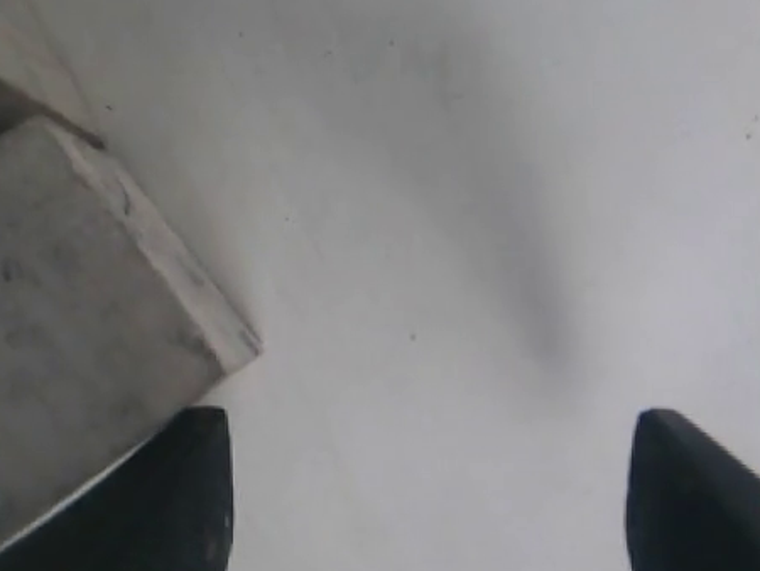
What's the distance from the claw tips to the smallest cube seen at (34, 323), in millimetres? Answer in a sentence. The fingertips are 56 millimetres from the smallest cube seen at (34, 323).
